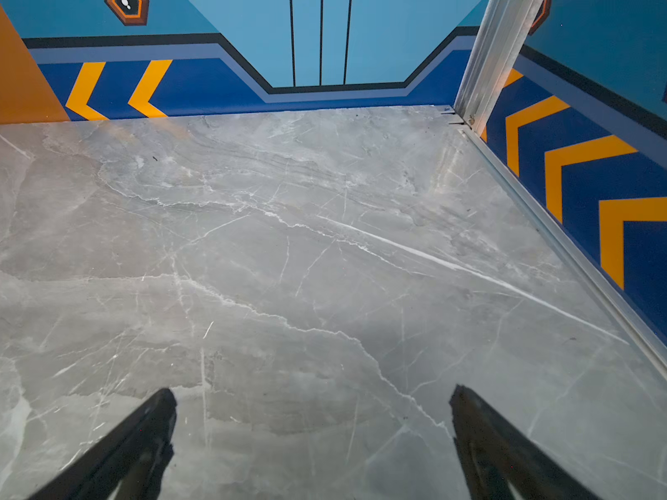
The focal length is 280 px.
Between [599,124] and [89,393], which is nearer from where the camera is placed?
[89,393]

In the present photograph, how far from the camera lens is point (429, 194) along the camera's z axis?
28.5cm

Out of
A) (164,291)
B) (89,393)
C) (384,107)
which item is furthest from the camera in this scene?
(384,107)

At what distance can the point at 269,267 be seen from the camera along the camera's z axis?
0.218 m

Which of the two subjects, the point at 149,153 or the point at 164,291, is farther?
the point at 149,153

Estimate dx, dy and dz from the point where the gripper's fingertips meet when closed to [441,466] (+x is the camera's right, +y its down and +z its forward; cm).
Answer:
(6.3, 5.5, 5.5)

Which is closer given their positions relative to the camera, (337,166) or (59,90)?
(337,166)

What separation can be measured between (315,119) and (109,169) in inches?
9.69

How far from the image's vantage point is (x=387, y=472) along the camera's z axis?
147mm

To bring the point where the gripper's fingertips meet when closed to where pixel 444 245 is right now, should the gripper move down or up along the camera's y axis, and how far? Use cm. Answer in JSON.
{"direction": "up", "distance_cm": 5.2}

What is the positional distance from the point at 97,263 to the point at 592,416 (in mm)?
343

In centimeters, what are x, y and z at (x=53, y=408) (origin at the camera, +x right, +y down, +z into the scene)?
(-15.9, 8.4, 14.9)

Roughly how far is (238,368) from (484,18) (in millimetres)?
483

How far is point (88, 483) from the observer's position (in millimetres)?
58

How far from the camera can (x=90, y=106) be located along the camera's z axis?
363 mm

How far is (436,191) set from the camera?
0.288 meters

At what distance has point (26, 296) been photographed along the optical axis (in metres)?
0.188

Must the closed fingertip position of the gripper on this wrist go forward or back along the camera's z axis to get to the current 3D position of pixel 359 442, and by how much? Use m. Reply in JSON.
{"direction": "forward", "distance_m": 0.058}

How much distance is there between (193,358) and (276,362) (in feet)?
0.171

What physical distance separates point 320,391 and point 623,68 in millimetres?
368

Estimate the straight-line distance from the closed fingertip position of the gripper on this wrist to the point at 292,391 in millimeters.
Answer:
78

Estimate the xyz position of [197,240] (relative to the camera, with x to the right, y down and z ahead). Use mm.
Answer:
(-115, -8, 230)

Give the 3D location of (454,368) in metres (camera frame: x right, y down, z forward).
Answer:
(0.074, 0.068, 0.182)

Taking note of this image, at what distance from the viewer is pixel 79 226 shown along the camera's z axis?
0.758 feet

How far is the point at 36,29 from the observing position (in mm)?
297

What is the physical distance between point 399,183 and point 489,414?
9.40 inches

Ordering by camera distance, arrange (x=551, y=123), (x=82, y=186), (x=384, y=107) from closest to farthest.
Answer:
(x=82, y=186) → (x=551, y=123) → (x=384, y=107)
